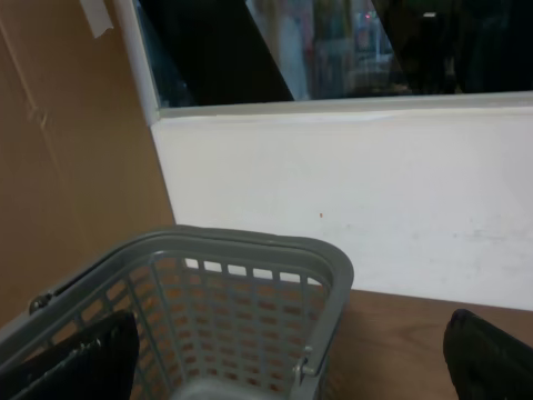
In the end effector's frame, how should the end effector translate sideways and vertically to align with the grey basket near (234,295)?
68 millimetres left; 228 millimetres down

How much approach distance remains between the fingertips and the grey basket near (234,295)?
about 277 millimetres

